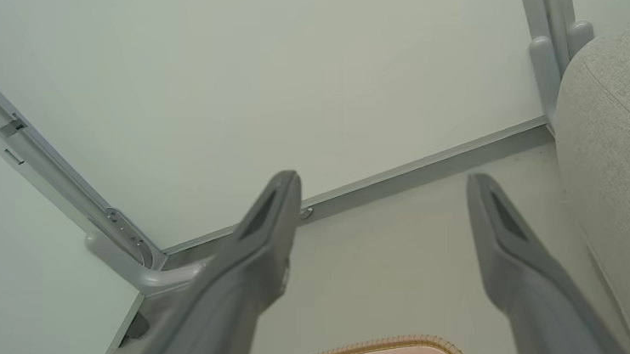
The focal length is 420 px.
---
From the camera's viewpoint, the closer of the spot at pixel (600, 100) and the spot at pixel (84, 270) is the spot at pixel (600, 100).
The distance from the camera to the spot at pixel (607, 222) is 33.9 cm.
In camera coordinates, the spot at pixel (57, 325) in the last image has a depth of 76.9 cm.
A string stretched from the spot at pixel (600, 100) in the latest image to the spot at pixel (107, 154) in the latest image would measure 86.5 cm.
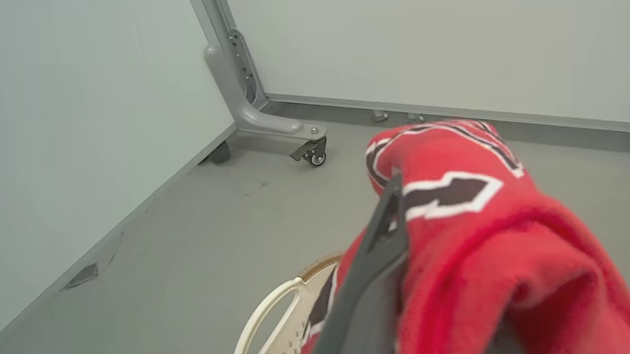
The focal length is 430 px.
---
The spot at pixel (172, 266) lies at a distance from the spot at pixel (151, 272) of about 3.6 cm.
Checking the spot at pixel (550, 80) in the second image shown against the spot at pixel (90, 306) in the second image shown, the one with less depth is the spot at pixel (550, 80) in the second image shown.
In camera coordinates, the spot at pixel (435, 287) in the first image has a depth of 66.0 cm.
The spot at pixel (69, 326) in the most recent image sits 74.2 cm from the camera.
